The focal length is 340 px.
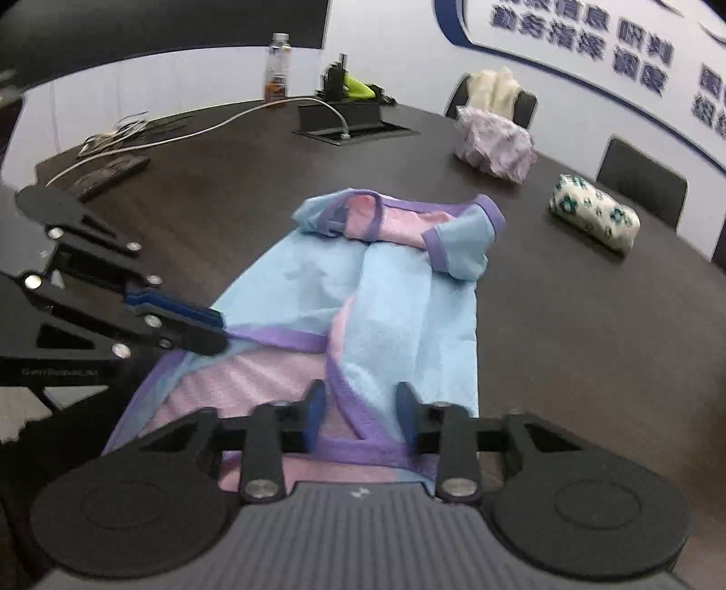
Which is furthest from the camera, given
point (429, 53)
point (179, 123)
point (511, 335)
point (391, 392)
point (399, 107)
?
point (429, 53)

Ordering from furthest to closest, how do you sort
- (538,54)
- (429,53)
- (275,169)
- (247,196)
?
(429,53), (538,54), (275,169), (247,196)

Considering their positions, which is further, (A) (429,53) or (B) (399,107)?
(A) (429,53)

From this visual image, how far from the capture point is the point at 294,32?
6.183ft

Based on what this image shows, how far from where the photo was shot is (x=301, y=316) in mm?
206

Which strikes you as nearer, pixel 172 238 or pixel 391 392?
pixel 391 392

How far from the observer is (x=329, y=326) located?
0.196 m

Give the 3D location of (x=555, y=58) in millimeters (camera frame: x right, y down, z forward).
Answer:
(1427, -1839, 1679)

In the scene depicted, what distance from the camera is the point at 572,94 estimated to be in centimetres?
175.6

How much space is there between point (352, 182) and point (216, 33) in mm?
2104

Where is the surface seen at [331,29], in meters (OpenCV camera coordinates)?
(-0.251, -2.298, 2.091)

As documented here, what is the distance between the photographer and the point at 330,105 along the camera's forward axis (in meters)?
0.603

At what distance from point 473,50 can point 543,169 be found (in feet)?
7.121

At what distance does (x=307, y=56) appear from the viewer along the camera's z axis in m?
2.146

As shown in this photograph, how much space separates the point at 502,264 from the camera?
1.021 feet

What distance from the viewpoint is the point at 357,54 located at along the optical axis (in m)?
2.471

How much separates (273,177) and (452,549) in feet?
1.381

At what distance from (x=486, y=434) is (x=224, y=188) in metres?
0.375

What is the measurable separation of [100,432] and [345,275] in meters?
0.184

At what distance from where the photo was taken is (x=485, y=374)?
0.204m

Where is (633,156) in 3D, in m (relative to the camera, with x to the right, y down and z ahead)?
(1.316, -0.731, 1.122)

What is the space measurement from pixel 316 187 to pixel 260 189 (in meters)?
0.066

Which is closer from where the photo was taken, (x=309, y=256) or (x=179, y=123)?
(x=309, y=256)
